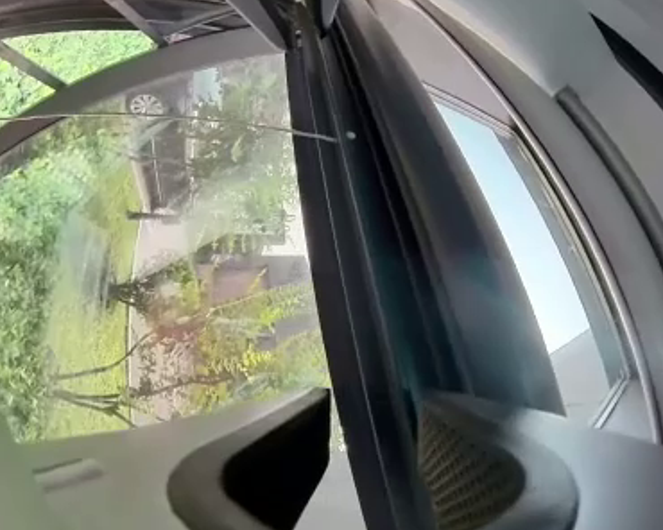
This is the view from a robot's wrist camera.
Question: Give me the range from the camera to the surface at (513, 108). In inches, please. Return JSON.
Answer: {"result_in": 6.7}

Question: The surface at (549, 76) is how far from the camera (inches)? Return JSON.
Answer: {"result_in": 18.0}

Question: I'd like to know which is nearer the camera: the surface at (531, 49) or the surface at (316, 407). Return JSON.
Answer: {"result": "surface at (316, 407)"}

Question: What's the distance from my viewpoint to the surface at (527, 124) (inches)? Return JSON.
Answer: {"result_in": 6.4}

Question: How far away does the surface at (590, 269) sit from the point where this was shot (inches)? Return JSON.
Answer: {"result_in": 18.5}

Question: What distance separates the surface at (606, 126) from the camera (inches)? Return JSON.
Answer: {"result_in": 16.7}

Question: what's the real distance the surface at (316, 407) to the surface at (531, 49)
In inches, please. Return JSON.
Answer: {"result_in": 29.2}

